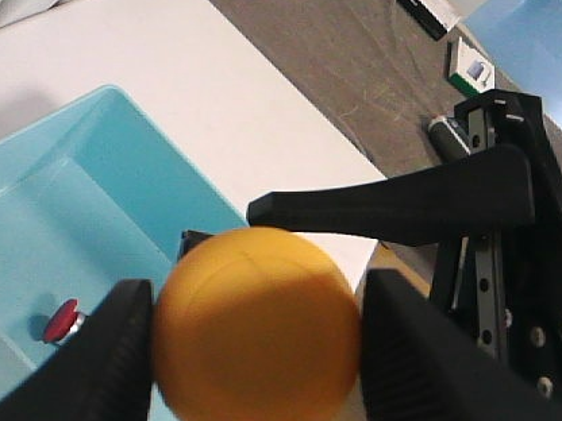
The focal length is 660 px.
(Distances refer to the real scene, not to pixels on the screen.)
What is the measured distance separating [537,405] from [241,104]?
0.814m

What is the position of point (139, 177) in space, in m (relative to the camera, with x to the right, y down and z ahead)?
(-0.133, -0.031, 0.622)

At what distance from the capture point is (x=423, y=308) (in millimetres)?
104

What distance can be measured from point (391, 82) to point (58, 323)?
0.841m

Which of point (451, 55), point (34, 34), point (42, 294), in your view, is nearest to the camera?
point (42, 294)

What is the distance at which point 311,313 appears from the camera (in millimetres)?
112

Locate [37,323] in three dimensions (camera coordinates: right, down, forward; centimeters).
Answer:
(-19.4, 8.9, 54.0)

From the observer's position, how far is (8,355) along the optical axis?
0.421 m

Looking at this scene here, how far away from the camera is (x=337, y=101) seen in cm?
104.6

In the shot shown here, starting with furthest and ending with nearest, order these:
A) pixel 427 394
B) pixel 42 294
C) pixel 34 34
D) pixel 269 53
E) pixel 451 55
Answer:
pixel 451 55
pixel 269 53
pixel 34 34
pixel 42 294
pixel 427 394

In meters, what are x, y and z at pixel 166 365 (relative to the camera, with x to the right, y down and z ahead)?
(-0.018, 0.024, 0.108)

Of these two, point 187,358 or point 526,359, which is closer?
point 187,358

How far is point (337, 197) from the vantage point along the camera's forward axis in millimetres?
214

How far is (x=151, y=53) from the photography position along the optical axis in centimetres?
80.9

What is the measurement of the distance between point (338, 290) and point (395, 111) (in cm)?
106.9

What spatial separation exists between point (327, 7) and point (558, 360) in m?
1.097

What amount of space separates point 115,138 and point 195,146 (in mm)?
170

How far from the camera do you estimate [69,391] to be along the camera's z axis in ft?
0.265

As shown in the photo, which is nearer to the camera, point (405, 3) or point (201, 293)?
point (201, 293)

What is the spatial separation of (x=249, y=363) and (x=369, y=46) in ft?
3.878

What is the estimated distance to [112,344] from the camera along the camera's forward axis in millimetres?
92

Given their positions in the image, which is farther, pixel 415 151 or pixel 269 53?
pixel 415 151

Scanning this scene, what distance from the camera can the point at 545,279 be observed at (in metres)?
0.202
